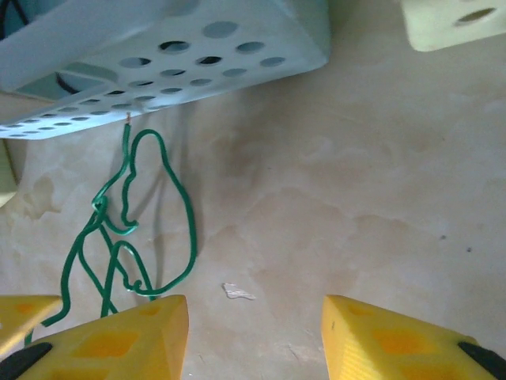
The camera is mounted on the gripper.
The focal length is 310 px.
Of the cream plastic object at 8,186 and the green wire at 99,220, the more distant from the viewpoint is the cream plastic object.
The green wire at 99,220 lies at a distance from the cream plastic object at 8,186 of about 9 centimetres.
